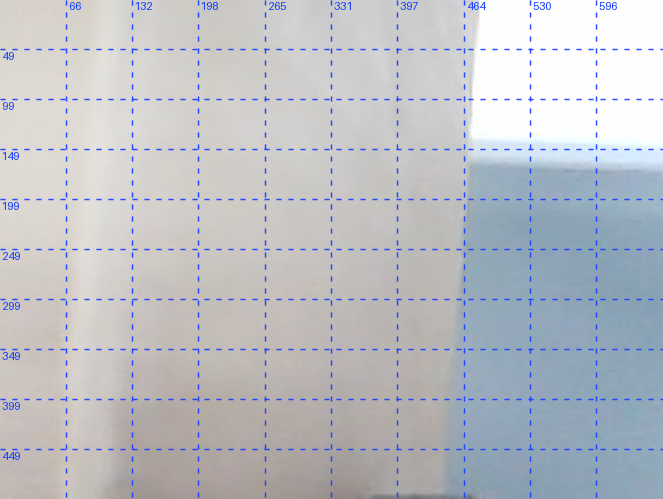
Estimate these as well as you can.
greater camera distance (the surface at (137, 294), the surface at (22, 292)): surface at (22, 292)
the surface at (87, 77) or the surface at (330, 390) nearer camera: surface at (330, 390)
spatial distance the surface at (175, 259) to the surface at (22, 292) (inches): 11.0
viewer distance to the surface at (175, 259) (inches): 2.9
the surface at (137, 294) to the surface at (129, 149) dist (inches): 0.3
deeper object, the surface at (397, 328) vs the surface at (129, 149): surface at (397, 328)
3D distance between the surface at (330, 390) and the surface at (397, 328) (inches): 1.5
